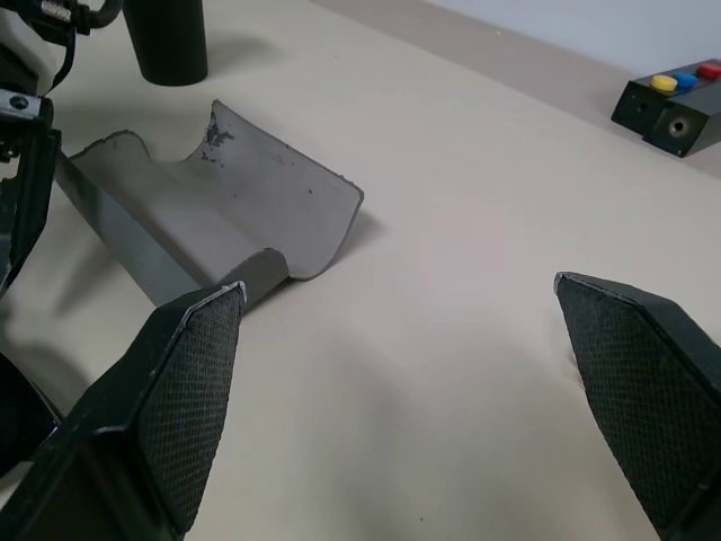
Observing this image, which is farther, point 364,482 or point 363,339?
point 363,339

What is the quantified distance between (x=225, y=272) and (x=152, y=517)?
157 millimetres

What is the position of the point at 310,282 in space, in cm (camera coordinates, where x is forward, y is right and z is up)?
(23.4, -2.5, -0.7)

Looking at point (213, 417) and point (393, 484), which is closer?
point (213, 417)

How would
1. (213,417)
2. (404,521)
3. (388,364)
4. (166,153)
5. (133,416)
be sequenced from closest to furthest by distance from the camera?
(133,416), (213,417), (404,521), (388,364), (166,153)

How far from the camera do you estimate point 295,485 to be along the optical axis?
0.156 meters

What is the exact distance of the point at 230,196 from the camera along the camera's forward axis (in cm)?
27.9

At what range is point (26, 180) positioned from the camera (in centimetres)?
18.2

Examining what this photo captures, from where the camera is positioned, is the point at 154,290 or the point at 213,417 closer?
the point at 213,417

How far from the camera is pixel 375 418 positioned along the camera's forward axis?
0.180 meters

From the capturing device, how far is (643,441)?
0.232 ft

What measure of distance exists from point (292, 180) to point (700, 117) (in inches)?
13.75

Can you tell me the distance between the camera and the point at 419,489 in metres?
0.159

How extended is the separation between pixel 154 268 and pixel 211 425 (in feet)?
0.479

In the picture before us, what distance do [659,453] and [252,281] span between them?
0.173 metres

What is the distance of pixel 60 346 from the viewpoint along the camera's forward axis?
19.5cm

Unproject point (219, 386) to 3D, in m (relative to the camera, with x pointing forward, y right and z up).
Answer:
(0.083, -0.026, -0.022)

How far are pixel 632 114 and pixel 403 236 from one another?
0.302 m

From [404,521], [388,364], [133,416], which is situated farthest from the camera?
[388,364]

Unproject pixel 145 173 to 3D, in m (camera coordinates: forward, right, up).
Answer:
(0.270, -0.129, 0.058)

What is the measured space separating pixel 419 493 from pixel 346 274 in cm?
11.6

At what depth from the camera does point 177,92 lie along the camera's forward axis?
1.298 ft

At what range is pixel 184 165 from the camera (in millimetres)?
304
